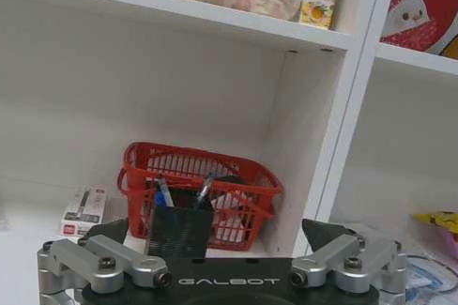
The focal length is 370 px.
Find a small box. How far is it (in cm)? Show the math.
Location: (84, 211)
Edge pixels: (65, 211), (103, 211)
Span in pixels = 103 − 65 = 38 px
True span ≈ 5.4 cm
Distance from the camera = focal length × true span / span in pixels = 370 × 5.4 / 38 = 52.6 cm
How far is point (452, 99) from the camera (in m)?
0.68
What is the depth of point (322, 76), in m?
0.47
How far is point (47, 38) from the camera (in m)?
0.59
